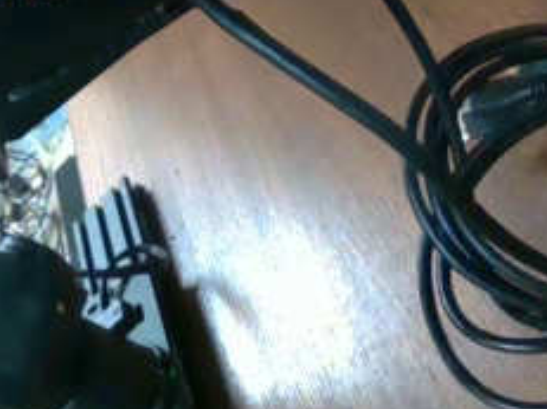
- What's the camera depth reading for the spot at pixel (x=290, y=8)? A rough figure will do. Don't use digits.
- fifty-eight centimetres
- Can you tell how far the spot at pixel (x=370, y=13) is from the camera? A rough figure will do. Don't use digits.
- fifty-one centimetres
- Need the closer of the spot at pixel (x=110, y=353) and the spot at pixel (x=171, y=308) to the camera.
- the spot at pixel (x=110, y=353)
